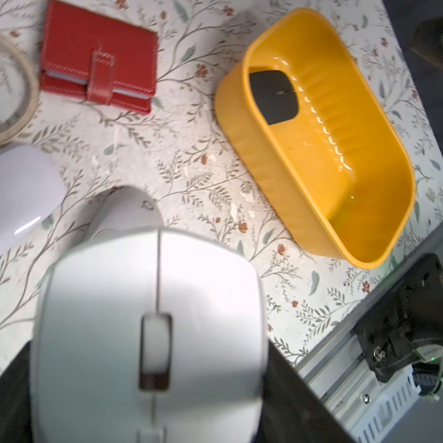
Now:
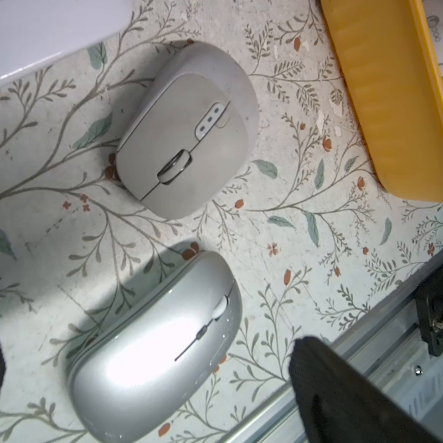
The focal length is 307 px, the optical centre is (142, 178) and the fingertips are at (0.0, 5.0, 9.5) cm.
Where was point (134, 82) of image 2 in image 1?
[75, 230]
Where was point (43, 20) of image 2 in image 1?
[3, 225]
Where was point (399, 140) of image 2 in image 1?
[297, 218]
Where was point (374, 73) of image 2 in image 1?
[265, 172]
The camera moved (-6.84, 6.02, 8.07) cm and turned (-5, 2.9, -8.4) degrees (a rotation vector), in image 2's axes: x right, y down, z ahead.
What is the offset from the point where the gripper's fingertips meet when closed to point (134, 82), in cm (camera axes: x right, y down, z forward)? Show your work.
In image 1: (75, 230)
Lens distortion: small, but non-square pixels can throw off triangulation
Estimated depth ≈ 17.6 cm
Right of the camera ≈ -0.5 cm
Down from the camera ≈ -5.1 cm
From the fingertips = (right, down, depth) − fingertips = (-0.5, -5.1, 17.6) − (0.0, 5.0, 9.5) = (-0.5, -10.1, 8.1) cm
Would the fingertips close on that exact spot? no
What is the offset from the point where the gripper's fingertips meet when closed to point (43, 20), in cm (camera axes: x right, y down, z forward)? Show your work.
In image 1: (3, 225)
Lens distortion: small, but non-square pixels can throw off triangulation
Estimated depth ≈ 13.2 cm
Right of the camera ≈ -4.2 cm
Down from the camera ≈ -6.4 cm
From the fingertips = (right, down, depth) − fingertips = (-4.2, -6.4, 13.2) − (0.0, 5.0, 9.5) = (-4.2, -11.4, 3.7) cm
Would the fingertips close on that exact spot? no
